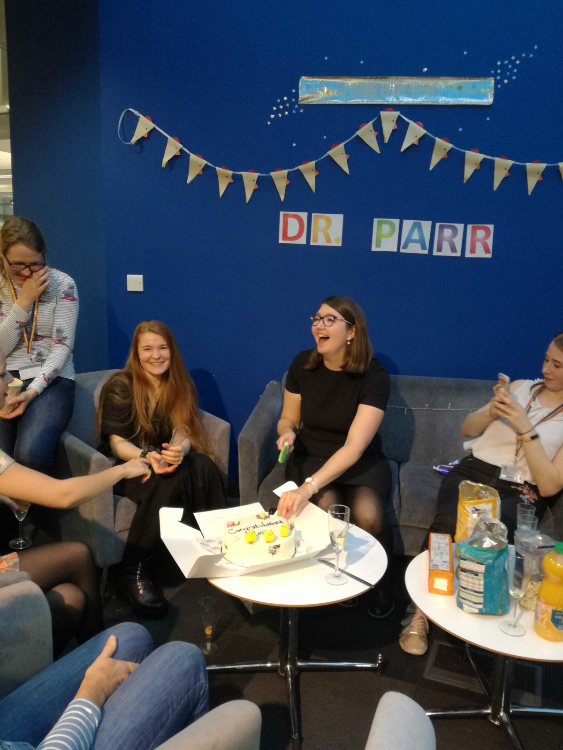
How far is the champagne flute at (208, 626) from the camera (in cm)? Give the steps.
Opposite edges: (206, 596), (208, 654)
Actual size ≈ 22.2 cm
Size in the image = sqrt((208 - 206)^2 + (654 - 596)^2) = 58 px
Focal length ≈ 560 px
Depth = focal length * actual size / size in the image = 560 * 22.2 / 58 = 214.3 cm
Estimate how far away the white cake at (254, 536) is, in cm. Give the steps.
Opposite edges: (222, 539), (295, 539)
Actual size ≈ 21.6 cm
Size in the image = 295 - 222 = 73 px
Depth = focal length * actual size / size in the image = 560 * 21.6 / 73 = 165.7 cm
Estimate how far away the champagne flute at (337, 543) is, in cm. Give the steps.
Opposite edges: (339, 504), (336, 584)
Actual size ≈ 23.8 cm
Size in the image = sqrt((339 - 336)^2 + (584 - 504)^2) = 80 px
Depth = focal length * actual size / size in the image = 560 * 23.8 / 80 = 166.6 cm
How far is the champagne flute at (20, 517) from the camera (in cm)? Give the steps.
Opposite edges: (20, 504), (20, 550)
Actual size ≈ 20.1 cm
Size in the image = 550 - 504 = 46 px
Depth = focal length * actual size / size in the image = 560 * 20.1 / 46 = 244.7 cm
